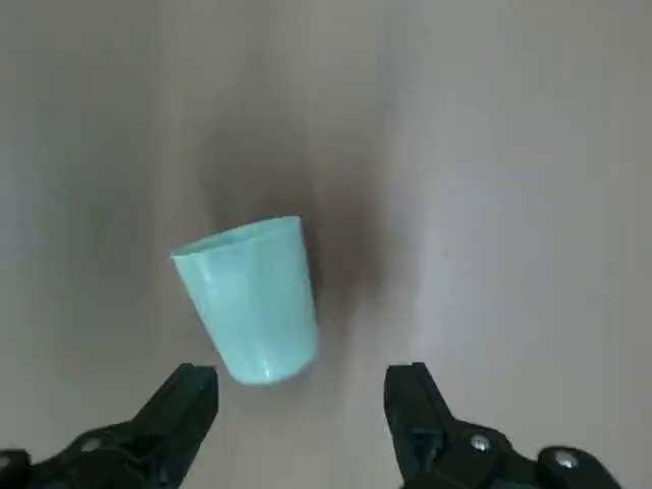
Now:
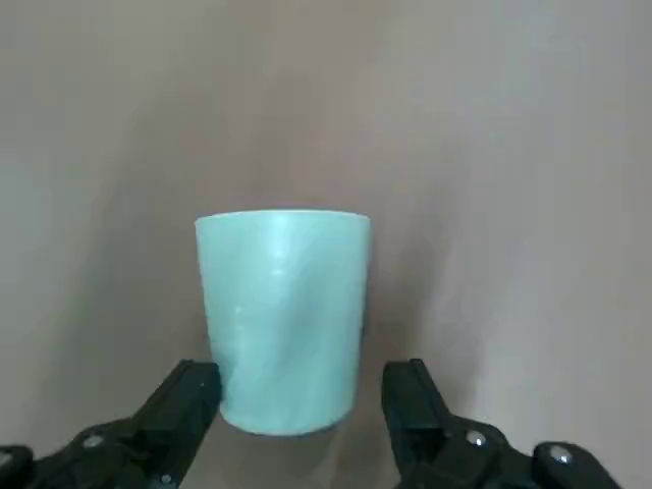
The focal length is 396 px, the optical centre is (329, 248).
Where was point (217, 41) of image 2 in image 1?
[142, 62]
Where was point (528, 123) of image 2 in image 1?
[421, 97]
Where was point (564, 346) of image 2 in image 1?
[466, 268]
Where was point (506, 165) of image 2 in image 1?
[409, 137]
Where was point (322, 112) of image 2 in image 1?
[253, 116]
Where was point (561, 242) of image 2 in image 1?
[457, 192]
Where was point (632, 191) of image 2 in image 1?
[504, 141]
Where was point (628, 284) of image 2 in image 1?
[505, 214]
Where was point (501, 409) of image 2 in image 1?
[429, 318]
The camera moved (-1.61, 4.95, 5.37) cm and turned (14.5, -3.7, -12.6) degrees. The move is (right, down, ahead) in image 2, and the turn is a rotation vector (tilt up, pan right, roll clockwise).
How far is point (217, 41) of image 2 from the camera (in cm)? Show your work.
In image 1: (142, 62)
Lens distortion: small
Corrected for the turn = (142, 62) rotated by (-14.5, 3.7, 12.6) degrees = (216, 147)
Shift in y = 147 − 41 = 106 px
Pixels from centre = 147 − 248 = -101 px
Depth = (focal length × move down − pixels from centre × move ahead) / shift = (396 × 4.95 − (-101) × 5.37) / 106 = (1960.2 − (-542.37)) / 106 = 2502.57 / 106 = 23.6 cm
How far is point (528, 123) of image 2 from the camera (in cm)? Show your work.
In image 1: (421, 97)
Lens distortion: small
Corrected for the turn = (421, 97) rotated by (-14.5, 3.7, 12.6) degrees = (462, 226)
Shift in y = 226 − 123 = 103 px
Pixels from centre = 226 − 248 = -22 px
Depth = (focal length × move down − pixels from centre × move ahead) / shift = (396 × 4.95 − (-22) × 5.37) / 103 = (1960.2 − (-118.14)) / 103 = 2078.34 / 103 = 20.2 cm
